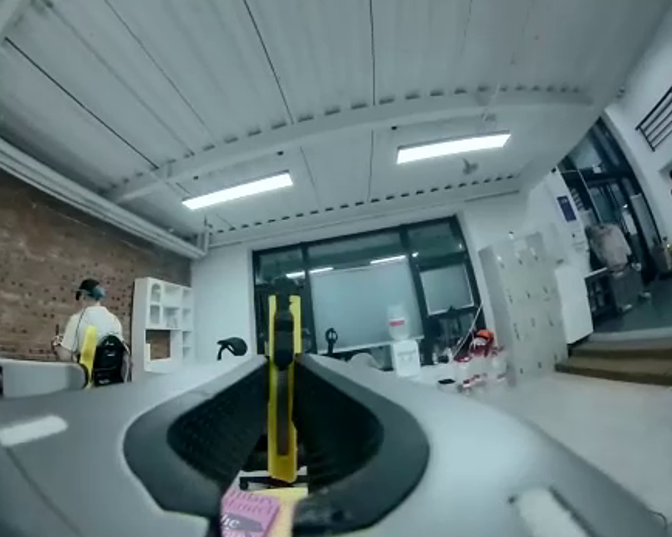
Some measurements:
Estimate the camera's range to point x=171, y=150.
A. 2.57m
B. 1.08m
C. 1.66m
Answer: C. 1.66m
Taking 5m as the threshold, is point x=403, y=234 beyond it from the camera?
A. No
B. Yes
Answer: A. No
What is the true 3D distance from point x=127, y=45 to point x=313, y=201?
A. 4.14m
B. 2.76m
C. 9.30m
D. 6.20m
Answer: B. 2.76m
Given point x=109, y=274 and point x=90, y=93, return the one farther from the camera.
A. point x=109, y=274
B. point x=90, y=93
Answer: A. point x=109, y=274
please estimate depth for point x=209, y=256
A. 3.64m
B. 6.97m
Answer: A. 3.64m
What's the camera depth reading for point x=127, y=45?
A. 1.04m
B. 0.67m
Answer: B. 0.67m
